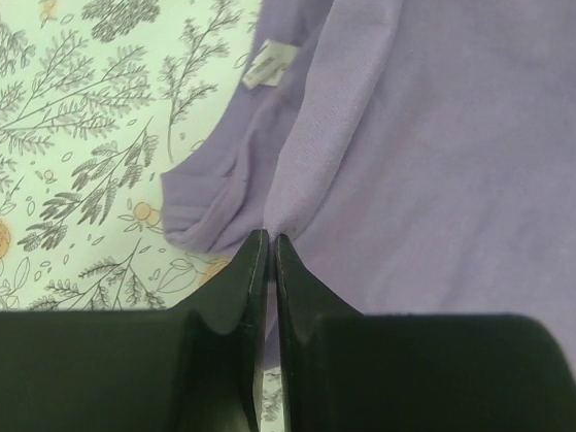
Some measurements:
1. What's the minimum gripper opening that fits around the white label at pixel (275, 55)? (in cm) Number only.
1.9
2. Measure the white label at pixel (275, 55) for me, longest side. (in cm) Number only.
2.7
3. Give me the direct distance from the white label at pixel (275, 55) to the purple cloth at pixel (427, 152). (in cm) Number only.
9.8
4. How far into the scene is the white label at pixel (275, 55), counting from the camera? (in cm) Number only.
22.7
